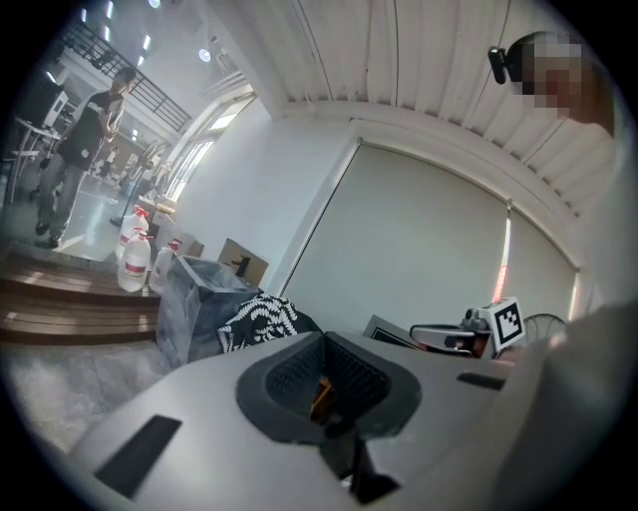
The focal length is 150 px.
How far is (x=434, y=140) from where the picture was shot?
1.012 m

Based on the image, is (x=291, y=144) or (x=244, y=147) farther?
(x=244, y=147)

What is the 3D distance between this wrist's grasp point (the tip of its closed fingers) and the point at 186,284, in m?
0.971

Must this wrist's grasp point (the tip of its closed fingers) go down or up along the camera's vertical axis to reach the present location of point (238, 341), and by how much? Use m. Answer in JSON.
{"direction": "down", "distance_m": 0.471}

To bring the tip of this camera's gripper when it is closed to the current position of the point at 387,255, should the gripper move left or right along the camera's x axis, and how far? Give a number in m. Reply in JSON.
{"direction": "right", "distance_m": 0.518}

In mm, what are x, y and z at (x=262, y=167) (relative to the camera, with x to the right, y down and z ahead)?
(-634, -956, 1443)

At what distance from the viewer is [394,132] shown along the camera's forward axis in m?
1.165

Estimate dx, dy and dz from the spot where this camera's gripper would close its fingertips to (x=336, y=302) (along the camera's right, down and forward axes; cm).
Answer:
(11.7, 33.5, 106.9)

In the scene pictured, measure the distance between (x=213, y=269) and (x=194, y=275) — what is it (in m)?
0.421

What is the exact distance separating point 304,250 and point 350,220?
0.487 metres

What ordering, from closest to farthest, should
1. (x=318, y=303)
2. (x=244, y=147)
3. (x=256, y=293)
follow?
(x=256, y=293), (x=318, y=303), (x=244, y=147)

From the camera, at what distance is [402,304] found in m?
1.029

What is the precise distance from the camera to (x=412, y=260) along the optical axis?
1069 mm

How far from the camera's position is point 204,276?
3.360 feet

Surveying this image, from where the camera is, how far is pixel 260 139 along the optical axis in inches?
62.65

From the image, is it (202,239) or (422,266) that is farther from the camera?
(202,239)

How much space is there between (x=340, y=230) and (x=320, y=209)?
27.6cm

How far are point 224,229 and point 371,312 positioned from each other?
160.8 centimetres

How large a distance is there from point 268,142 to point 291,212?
3.696 ft

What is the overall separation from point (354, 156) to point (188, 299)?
1846 mm

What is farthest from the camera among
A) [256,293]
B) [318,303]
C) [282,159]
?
[282,159]

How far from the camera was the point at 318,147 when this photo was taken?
51.19 inches

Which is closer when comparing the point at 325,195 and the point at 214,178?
the point at 325,195

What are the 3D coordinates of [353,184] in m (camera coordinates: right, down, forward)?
(0.309, -0.676, 1.342)

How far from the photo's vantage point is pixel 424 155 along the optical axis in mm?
1165

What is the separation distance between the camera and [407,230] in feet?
3.687

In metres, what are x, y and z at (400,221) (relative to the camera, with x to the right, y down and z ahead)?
(0.660, -0.282, 1.154)
